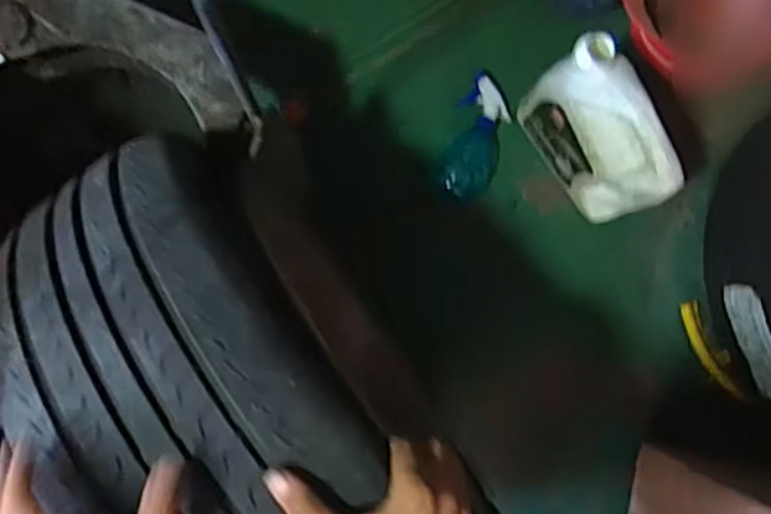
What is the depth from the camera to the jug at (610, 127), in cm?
97.4
